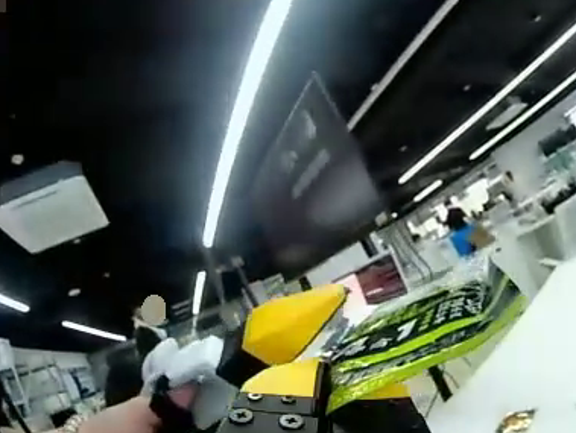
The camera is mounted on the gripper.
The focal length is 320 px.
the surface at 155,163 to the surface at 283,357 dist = 308cm
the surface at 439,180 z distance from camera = 541cm
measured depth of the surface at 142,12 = 156cm
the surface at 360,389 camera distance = 8cm
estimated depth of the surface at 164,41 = 184cm
